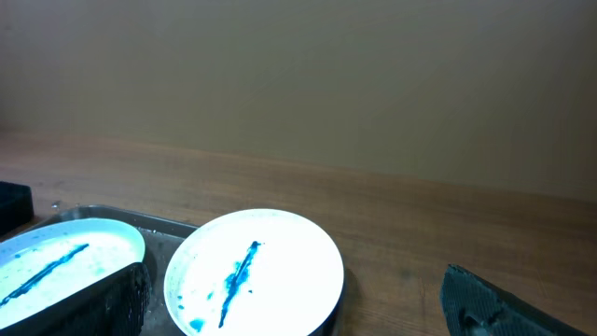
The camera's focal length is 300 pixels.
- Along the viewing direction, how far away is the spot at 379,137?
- about 59 cm
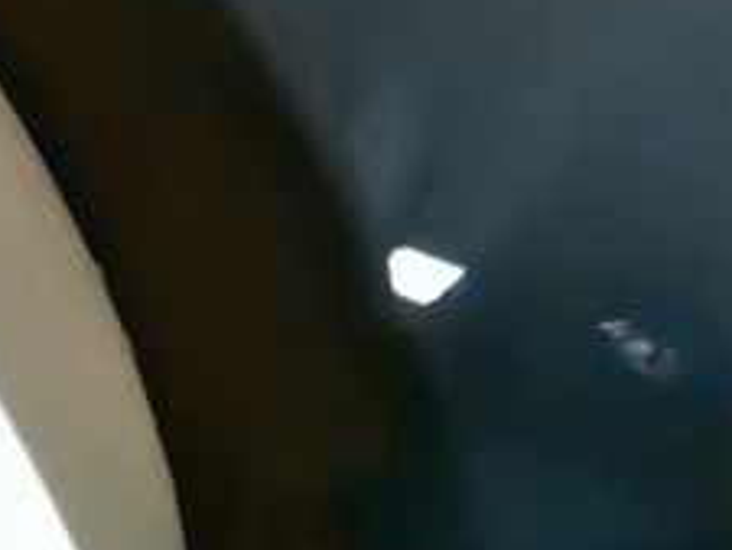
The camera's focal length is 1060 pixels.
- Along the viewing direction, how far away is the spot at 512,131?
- about 6 cm
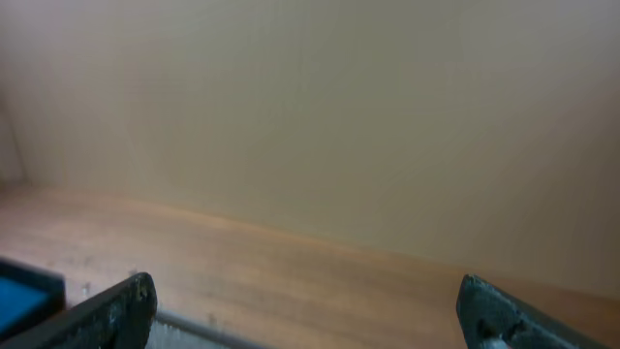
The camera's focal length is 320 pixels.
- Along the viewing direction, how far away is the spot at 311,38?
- about 54 cm
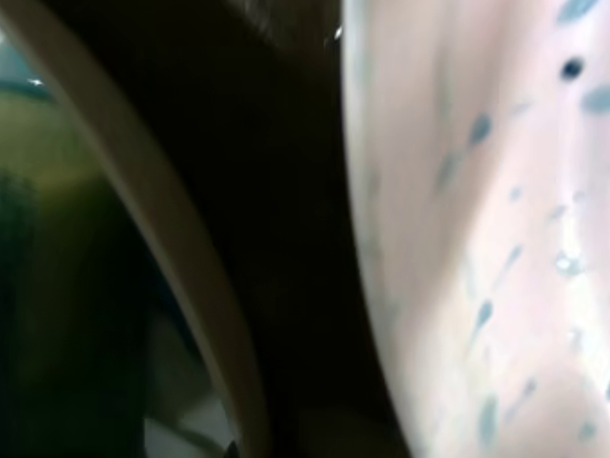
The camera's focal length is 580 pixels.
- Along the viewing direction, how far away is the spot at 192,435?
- about 10 cm
